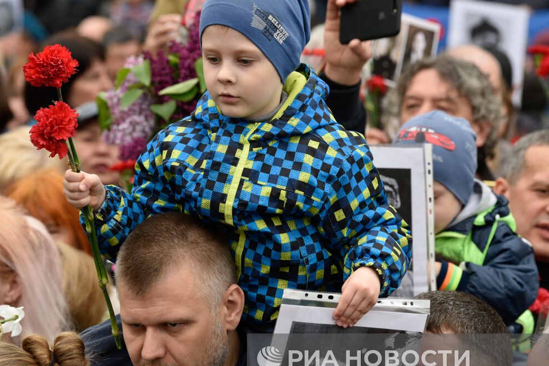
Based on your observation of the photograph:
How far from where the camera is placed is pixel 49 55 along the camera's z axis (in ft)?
19.4

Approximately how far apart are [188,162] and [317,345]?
0.76m

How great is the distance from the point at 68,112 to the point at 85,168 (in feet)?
20.6

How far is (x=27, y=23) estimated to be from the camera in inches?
873

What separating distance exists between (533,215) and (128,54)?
25.8 ft

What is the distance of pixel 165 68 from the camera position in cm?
848

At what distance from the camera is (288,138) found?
243 inches

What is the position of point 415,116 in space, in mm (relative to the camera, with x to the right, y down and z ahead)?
(680, -323, 9568)

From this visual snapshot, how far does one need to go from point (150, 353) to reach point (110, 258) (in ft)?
2.28

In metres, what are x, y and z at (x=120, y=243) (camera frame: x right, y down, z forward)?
(-0.50, 0.20, 6.45)

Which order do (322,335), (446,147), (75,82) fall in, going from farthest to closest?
(75,82) → (446,147) → (322,335)

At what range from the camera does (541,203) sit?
936cm

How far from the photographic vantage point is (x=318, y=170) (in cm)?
604

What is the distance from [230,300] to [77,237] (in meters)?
4.09

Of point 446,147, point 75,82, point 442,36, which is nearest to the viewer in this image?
point 446,147

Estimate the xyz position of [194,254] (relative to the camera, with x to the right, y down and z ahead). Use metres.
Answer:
(-0.25, 0.22, 6.15)

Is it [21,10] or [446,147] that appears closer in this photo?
[446,147]

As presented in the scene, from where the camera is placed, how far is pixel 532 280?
312 inches

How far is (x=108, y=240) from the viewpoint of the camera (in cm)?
643

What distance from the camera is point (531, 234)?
9.40 m

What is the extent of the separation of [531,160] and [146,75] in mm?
2079

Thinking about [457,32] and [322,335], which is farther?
[457,32]
